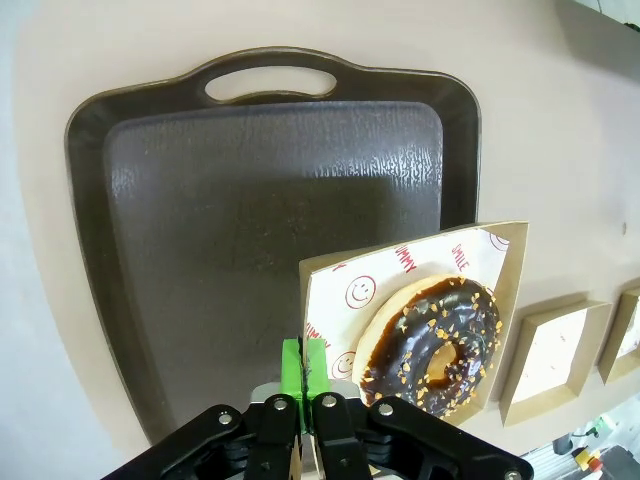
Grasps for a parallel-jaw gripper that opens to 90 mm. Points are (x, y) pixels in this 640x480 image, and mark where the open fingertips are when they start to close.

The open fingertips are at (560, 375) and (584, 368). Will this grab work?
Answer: Yes

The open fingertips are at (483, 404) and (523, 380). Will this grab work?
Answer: Yes

